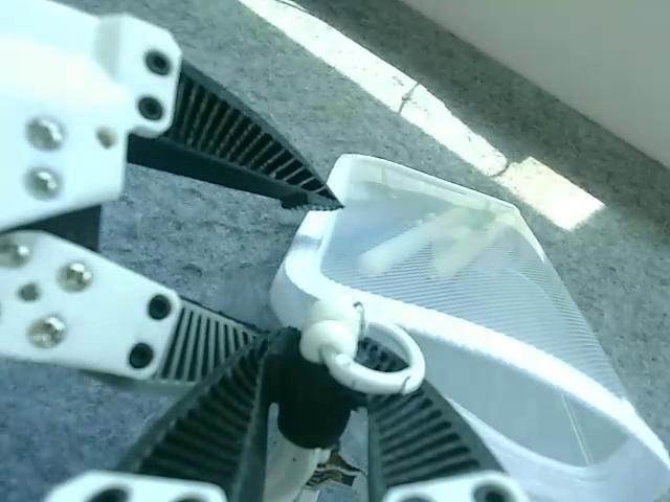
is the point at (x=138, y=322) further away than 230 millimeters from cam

No.

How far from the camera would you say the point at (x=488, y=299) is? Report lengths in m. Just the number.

0.271

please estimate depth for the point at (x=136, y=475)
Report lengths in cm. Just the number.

7.2

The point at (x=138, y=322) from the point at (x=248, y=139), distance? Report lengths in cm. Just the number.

5.9

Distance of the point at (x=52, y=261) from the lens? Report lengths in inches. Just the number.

3.6

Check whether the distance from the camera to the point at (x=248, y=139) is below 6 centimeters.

No.

